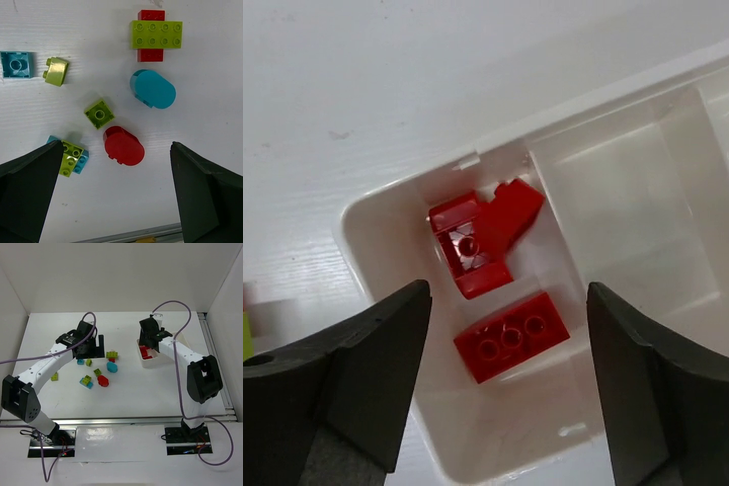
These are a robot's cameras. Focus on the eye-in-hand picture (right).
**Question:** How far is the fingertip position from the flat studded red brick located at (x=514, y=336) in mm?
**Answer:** 98 millimeters.

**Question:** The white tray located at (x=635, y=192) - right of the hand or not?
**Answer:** Yep.

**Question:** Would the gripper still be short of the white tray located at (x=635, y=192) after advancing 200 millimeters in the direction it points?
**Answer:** Nope.

